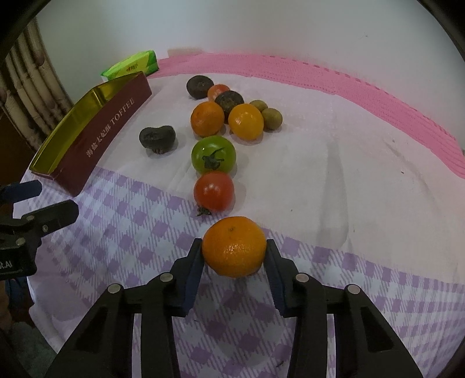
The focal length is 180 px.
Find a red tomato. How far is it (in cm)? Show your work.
Position in the image: (214, 190)
Edge pixels: (193, 191), (234, 191)
Apparent span = 234 - 193 = 41 px
Actual span ≈ 3.0 cm
Distance = focal length * actual span / apparent span = 180 * 3.0 / 41 = 13.2 cm
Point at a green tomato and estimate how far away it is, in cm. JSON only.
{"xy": [213, 153], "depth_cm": 13.6}
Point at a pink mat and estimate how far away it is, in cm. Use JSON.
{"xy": [348, 78], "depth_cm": 26.7}
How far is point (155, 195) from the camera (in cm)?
15.7
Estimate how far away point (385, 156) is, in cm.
16.2
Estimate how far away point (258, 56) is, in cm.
32.2
